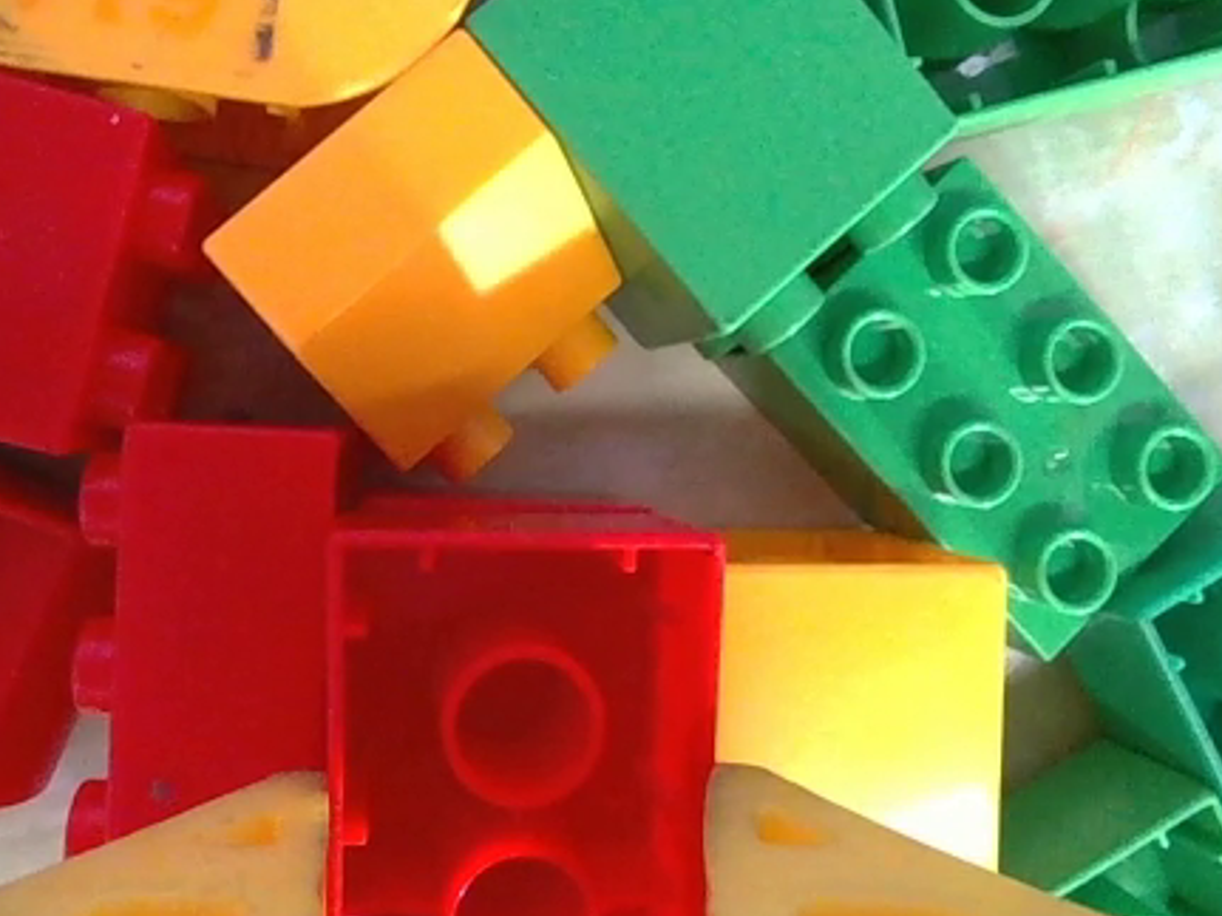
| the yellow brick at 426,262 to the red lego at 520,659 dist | 38 millimeters |
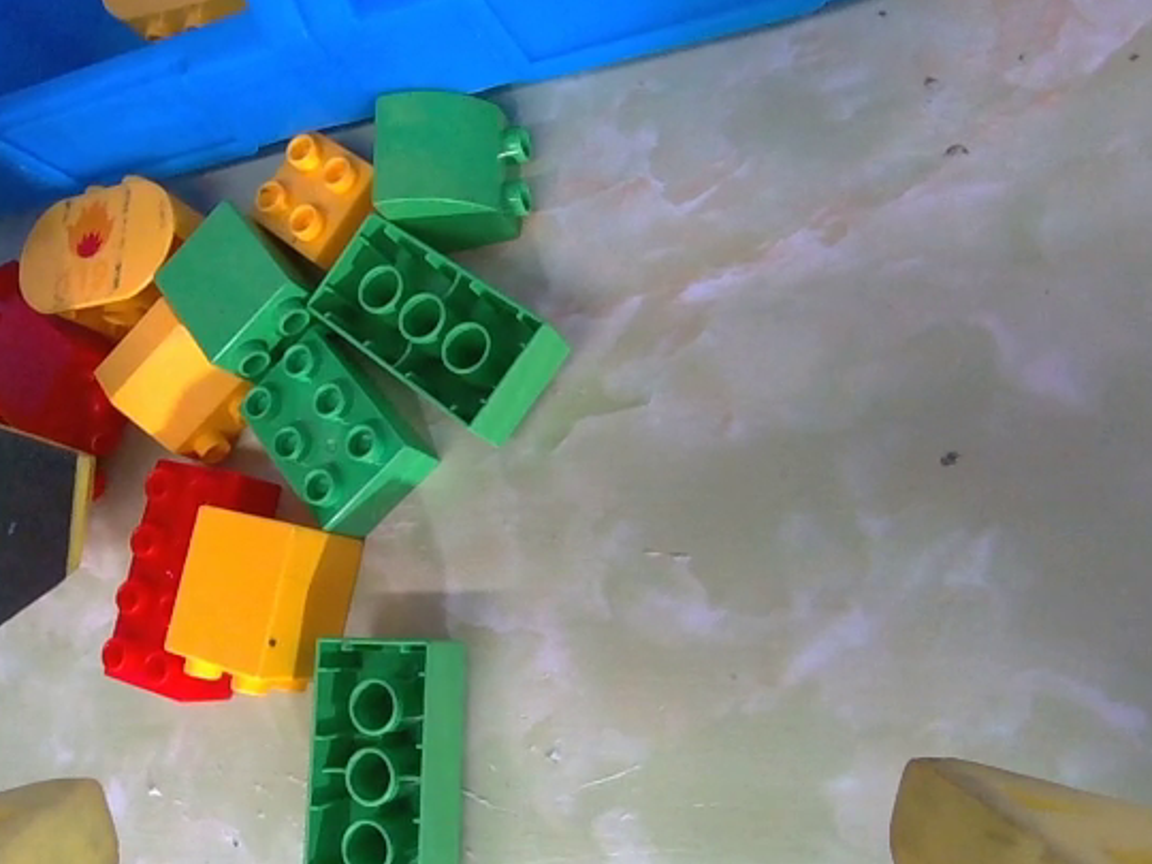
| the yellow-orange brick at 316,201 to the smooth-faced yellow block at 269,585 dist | 110 millimeters |
